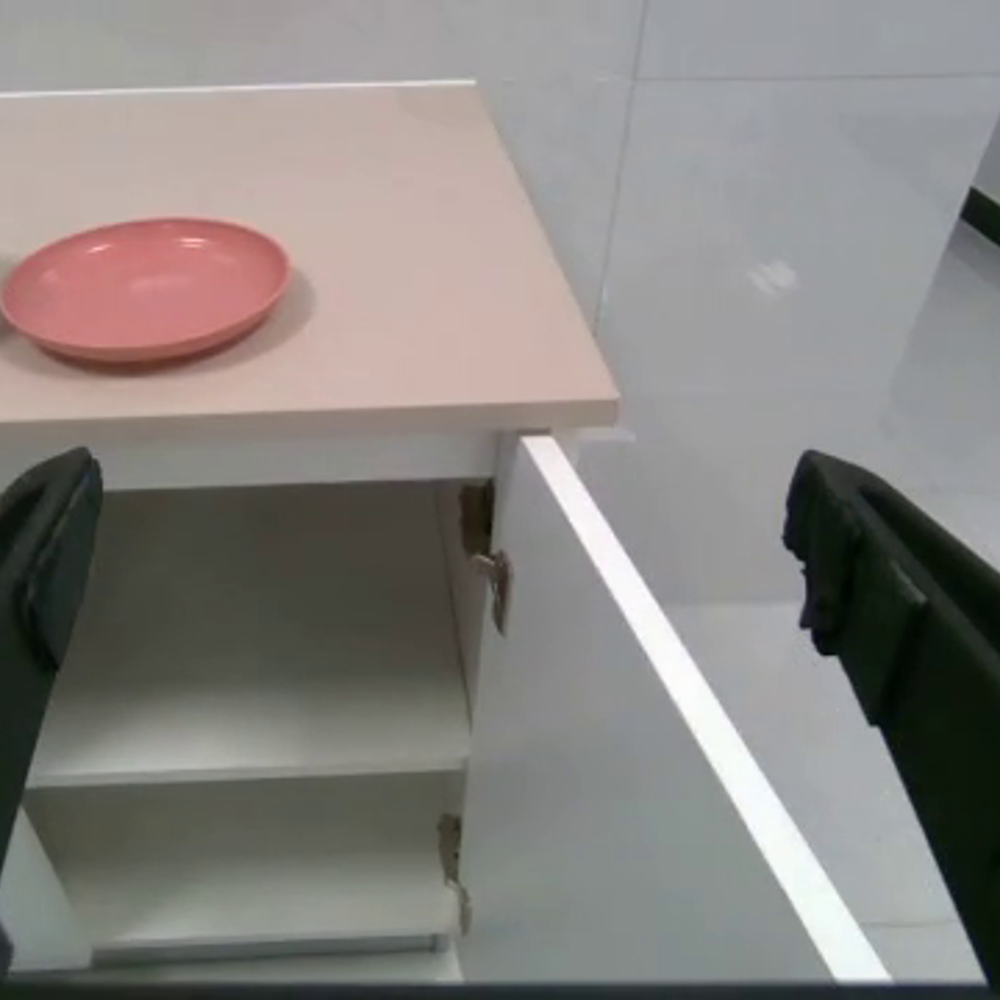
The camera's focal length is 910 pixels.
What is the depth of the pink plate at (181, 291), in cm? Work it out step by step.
Real span ≈ 16.9 cm
Endpoints: (4, 291), (284, 291)
Span in pixels = 284 - 4 = 280 px
Depth = focal length · real span / span in pixels = 910 · 16.9 / 280 = 54.9 cm
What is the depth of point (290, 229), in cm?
63.7
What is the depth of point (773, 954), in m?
0.310
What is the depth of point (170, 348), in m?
0.489
